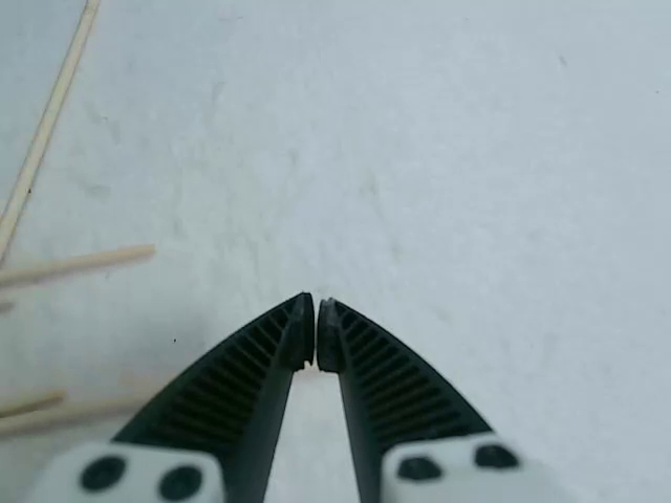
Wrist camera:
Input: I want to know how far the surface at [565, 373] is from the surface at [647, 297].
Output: 2.3 inches
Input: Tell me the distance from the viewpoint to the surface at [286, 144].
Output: 9.3 inches
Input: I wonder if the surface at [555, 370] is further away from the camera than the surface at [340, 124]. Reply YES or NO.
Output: NO
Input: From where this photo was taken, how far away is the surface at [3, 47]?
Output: 9.7 inches
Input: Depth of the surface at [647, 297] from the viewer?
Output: 8.6 inches
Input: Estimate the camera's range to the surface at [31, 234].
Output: 8.1 inches
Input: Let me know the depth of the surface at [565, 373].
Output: 7.9 inches
